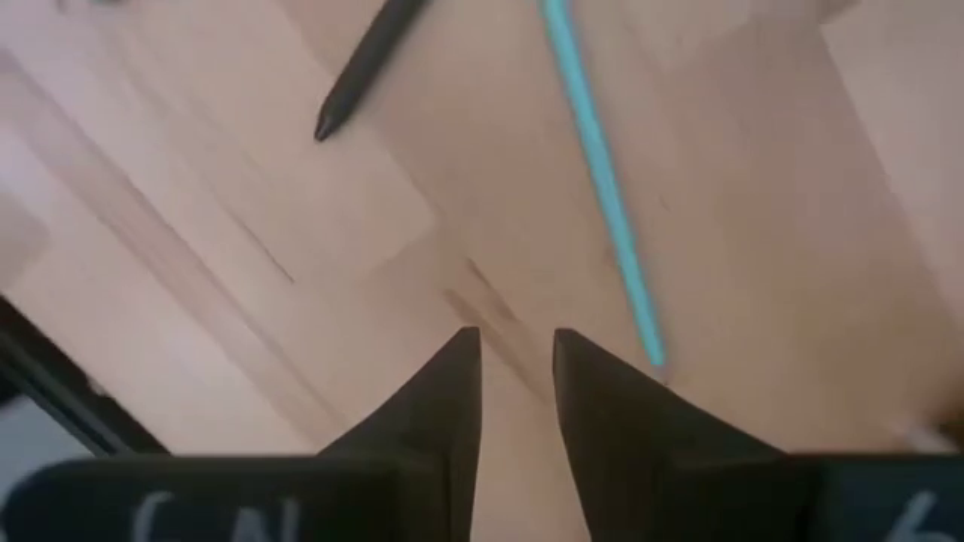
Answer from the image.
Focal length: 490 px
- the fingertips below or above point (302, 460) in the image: Above
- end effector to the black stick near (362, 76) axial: 8.3 cm
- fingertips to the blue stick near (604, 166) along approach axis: 8.0 cm
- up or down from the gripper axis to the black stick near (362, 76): Up
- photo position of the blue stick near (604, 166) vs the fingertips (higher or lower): Higher
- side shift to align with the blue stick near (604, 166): 3.4 cm right
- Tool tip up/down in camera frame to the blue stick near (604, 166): Up
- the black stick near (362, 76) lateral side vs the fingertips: Left
